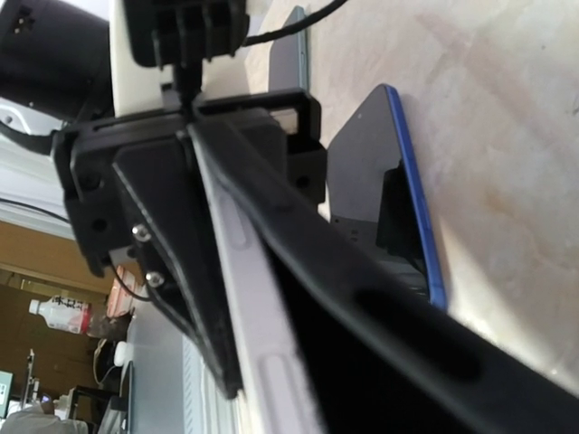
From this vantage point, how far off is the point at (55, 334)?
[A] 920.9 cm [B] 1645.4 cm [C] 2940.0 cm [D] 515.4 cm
[D]
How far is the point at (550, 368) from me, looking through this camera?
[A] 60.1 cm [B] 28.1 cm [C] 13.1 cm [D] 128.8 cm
[C]
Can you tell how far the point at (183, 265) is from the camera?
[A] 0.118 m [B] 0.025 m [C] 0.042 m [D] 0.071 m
[A]
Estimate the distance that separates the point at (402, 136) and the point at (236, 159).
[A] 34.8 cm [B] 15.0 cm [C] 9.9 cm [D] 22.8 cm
[B]
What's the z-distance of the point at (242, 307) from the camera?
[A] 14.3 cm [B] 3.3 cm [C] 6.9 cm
[C]
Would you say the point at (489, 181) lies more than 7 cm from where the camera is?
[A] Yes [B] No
[A]
